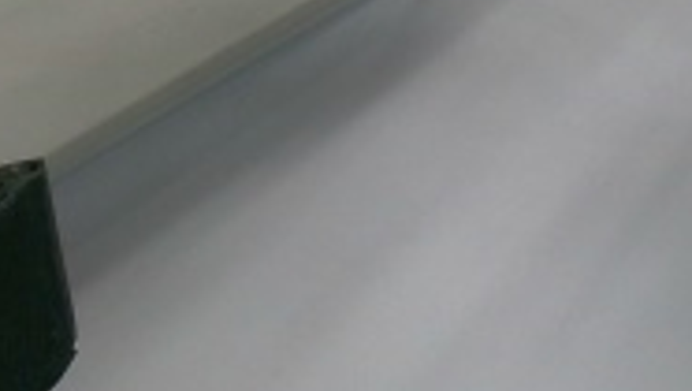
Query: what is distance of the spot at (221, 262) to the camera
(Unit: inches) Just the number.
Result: 10.1
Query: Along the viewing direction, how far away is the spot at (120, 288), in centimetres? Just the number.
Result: 24.6
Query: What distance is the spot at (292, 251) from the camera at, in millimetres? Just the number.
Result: 261
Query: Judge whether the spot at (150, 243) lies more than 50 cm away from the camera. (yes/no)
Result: no
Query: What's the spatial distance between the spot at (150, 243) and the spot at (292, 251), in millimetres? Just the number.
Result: 44
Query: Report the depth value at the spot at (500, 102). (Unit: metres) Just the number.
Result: 0.319
